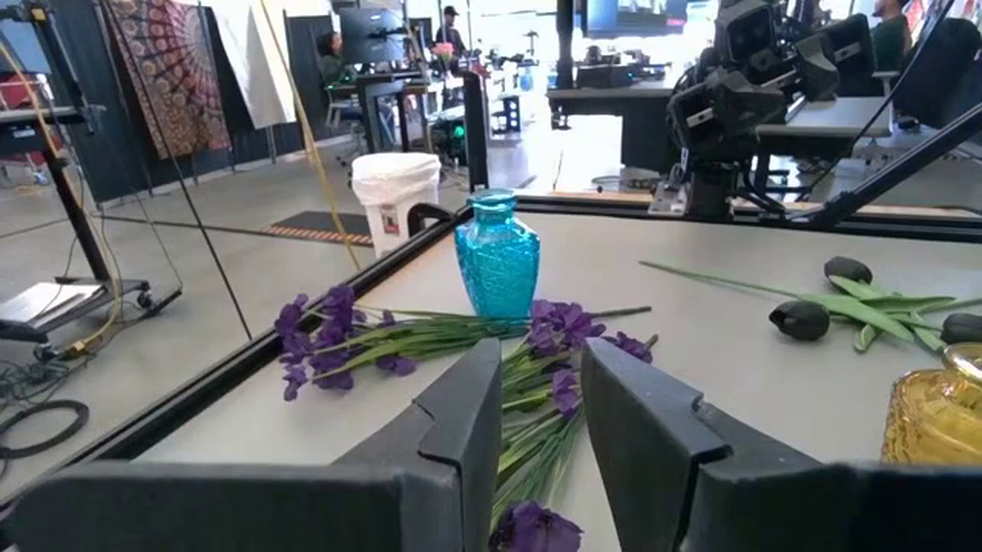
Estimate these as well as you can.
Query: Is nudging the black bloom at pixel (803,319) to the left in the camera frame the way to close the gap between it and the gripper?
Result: Yes.
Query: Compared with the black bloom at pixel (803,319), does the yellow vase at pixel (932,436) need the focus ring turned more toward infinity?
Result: No.
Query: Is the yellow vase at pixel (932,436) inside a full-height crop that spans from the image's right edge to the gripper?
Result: Yes.
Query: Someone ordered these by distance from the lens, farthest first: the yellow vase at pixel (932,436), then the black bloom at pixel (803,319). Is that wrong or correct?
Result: Wrong.
